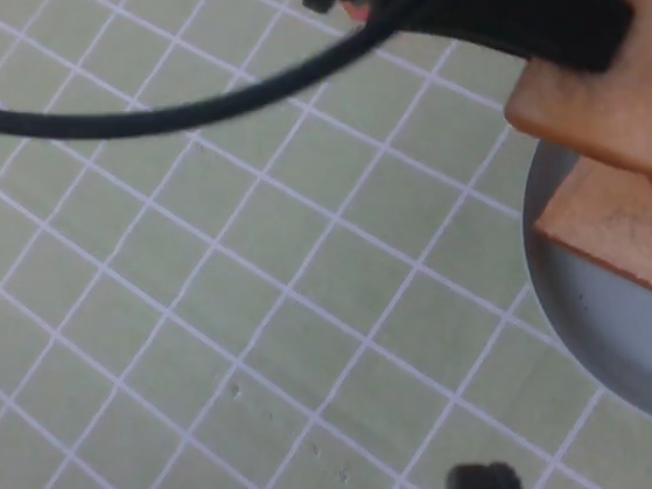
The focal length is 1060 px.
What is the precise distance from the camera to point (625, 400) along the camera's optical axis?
1.239 ft

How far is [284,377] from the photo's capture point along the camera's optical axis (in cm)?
46.3

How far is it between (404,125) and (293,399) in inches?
5.33

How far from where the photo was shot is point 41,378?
0.519m

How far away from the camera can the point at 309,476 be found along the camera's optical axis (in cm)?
44.0

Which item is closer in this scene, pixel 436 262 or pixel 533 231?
pixel 533 231

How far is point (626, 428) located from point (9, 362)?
0.997ft

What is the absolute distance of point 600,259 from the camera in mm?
401

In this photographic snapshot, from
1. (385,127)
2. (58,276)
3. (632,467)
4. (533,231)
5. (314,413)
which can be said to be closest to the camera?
(632,467)

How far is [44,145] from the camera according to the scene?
1.897 feet

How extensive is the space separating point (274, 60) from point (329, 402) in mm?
183

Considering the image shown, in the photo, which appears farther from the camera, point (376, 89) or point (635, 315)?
point (376, 89)

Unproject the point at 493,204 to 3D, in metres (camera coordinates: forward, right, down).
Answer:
(0.453, 0.072, -0.017)

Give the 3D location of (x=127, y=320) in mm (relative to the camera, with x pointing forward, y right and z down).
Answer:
(510, -95, 37)

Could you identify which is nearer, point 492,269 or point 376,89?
point 492,269

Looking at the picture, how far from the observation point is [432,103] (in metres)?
0.486

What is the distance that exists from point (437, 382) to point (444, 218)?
0.074 m

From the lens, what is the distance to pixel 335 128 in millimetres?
503

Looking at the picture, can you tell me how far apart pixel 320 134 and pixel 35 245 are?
6.47 inches

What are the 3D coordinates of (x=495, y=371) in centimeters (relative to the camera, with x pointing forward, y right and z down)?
(42.4, 6.8, 5.1)

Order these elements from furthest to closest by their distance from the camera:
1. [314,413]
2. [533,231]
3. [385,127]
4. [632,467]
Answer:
[385,127]
[314,413]
[533,231]
[632,467]

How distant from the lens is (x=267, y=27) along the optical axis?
1.786 ft
